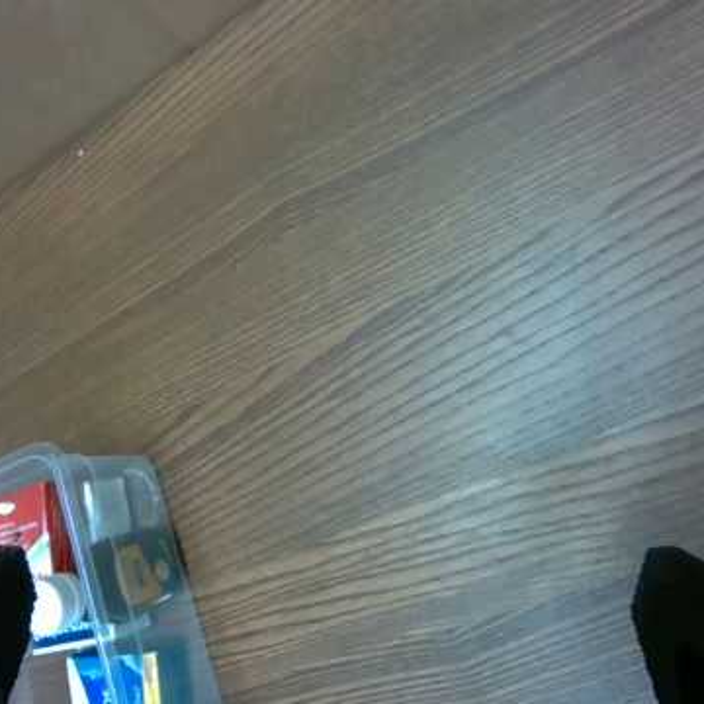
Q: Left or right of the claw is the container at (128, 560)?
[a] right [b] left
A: b
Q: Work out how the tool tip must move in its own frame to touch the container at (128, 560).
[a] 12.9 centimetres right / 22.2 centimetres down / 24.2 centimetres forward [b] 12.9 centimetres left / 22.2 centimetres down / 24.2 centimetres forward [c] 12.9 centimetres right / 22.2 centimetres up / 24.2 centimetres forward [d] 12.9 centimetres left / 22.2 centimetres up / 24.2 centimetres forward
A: b
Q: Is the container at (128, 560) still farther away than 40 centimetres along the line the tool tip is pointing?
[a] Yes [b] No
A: b
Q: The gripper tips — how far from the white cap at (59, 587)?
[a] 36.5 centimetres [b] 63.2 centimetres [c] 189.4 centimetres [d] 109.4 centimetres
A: a
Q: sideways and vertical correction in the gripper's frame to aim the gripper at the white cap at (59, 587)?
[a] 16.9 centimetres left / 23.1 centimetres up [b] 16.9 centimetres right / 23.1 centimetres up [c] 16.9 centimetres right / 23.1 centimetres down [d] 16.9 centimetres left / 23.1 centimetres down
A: d
